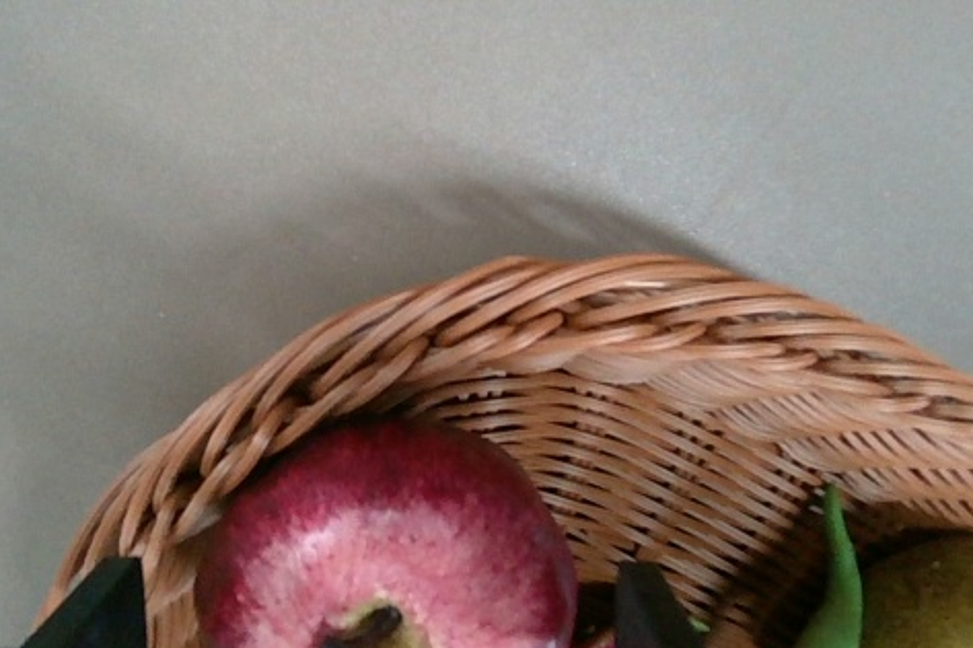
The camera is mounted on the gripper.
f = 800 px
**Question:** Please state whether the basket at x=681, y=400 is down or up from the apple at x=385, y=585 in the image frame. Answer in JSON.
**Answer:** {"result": "up"}

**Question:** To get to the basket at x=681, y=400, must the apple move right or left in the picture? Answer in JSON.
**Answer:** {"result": "right"}

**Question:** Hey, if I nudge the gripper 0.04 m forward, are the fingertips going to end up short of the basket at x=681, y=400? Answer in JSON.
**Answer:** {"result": true}

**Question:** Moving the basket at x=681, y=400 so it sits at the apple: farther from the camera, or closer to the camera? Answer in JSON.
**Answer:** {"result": "closer"}

